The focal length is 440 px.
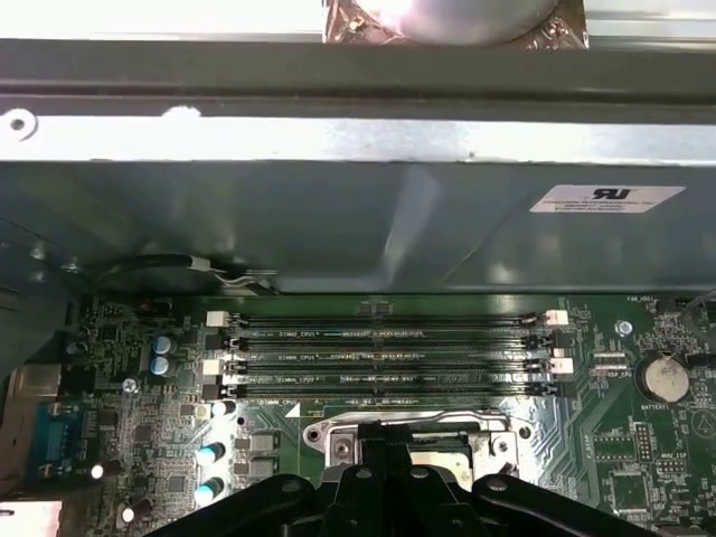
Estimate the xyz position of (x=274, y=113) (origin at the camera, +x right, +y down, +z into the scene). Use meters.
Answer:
(-0.012, -0.023, 0.064)

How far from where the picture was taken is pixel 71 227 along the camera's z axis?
0.13 m

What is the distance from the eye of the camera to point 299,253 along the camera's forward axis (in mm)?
154

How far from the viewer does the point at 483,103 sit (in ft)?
0.21

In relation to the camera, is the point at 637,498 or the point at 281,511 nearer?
the point at 281,511

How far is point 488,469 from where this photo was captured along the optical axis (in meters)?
0.19

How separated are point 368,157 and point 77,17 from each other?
30.4 cm

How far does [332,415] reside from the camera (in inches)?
7.83

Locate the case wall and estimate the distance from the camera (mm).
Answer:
(358, 224), 127 mm

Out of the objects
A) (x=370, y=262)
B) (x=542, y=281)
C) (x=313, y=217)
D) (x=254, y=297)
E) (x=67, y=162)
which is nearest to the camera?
(x=67, y=162)

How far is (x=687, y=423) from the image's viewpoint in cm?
20.3

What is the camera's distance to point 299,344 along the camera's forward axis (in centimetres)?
20.4

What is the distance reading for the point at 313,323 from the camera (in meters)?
0.21

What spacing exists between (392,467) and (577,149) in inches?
3.64

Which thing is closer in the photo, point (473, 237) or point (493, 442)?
point (473, 237)

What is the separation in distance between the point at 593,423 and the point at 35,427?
24.4 cm

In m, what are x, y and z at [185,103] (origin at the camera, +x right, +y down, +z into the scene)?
(-0.025, -0.025, 0.064)

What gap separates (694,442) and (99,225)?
258 millimetres
